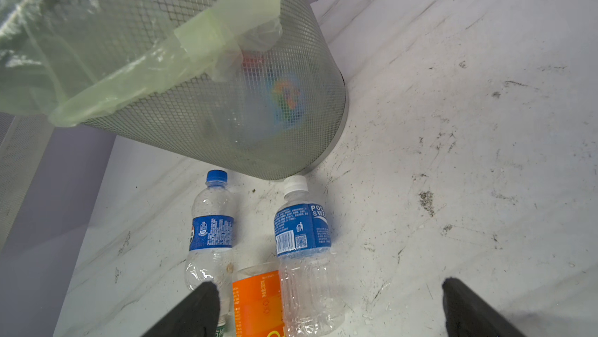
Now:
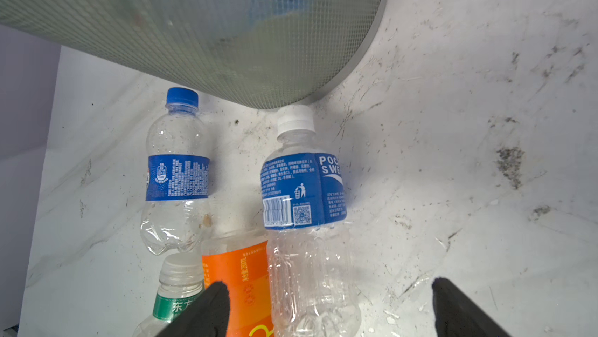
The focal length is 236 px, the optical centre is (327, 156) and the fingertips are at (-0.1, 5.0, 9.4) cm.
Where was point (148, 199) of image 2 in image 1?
[192, 249]
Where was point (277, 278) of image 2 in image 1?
[286, 288]
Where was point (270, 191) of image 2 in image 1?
[280, 229]
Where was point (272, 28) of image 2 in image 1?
[282, 136]
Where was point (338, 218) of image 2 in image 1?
[324, 244]
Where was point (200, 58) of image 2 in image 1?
[245, 154]
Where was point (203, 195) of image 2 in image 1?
[229, 245]
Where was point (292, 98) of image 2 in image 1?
[293, 171]
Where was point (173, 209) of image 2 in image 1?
[209, 255]
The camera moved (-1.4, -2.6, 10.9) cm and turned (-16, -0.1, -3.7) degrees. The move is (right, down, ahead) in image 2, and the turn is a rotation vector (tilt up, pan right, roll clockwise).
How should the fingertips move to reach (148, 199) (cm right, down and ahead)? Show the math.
In image 1: (192, 249)
Lens distortion: small
With the camera's turn undone = (192, 249) rotated by (16, 0.1, 3.7) degrees = (197, 171)
Disparity in x = 197 − 148 = 49 px
Pixels from centre = 197 − 327 = -130 px
Depth = (focal length × move right − pixels from centre × move ahead) ÷ disparity = (236 × (-1.4) − (-130) × 10.9) ÷ 49 = (-330.4 − (-1417)) ÷ 49 = 1086.6 ÷ 49 = 22.2 cm
Right of the camera ≈ -16.8 cm
Down from the camera ≈ 3.8 cm
From the fingertips = (right, down, depth) − fingertips = (-16.8, 3.8, 22.2) − (-0.1, 5.0, 9.4) = (-16.7, -1.2, 12.8) cm
Would the fingertips close on that exact spot? no
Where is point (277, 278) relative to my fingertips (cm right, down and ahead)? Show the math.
In image 1: (286, 288)
Lens distortion: small
With the camera's turn undone = (286, 288) rotated by (16, 0.1, 3.7) degrees = (285, 209)
Disparity in y = 209 − 278 = -69 px
Pixels from centre = 209 − 156 = 53 px
Depth = (focal length × move down − pixels from centre × move ahead) ÷ disparity = (236 × (-2.6) − 53 × 10.9) ÷ (-69) = (-613.6 − 577.7) ÷ (-69) = -1191.3 ÷ (-69) = 17.3 cm
Right of the camera ≈ -3.6 cm
Down from the camera ≈ 8.3 cm
From the fingertips = (right, down, depth) − fingertips = (-3.6, 8.3, 17.3) − (-0.1, 5.0, 9.4) = (-3.5, 3.3, 7.9) cm
Would the fingertips close on that exact spot? no
